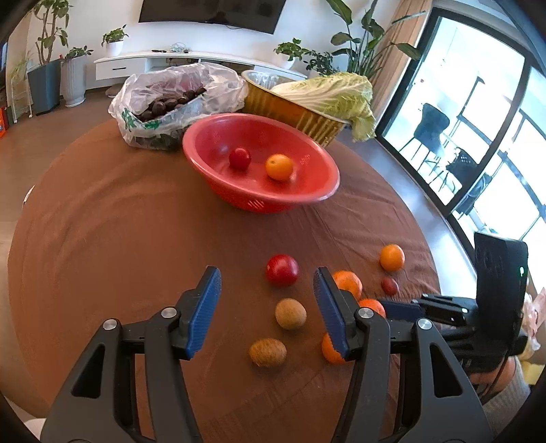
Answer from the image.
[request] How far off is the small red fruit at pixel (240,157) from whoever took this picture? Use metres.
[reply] 0.277
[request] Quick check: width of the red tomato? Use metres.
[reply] 0.030
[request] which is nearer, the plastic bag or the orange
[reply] orange
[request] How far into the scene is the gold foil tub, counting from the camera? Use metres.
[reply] 0.305
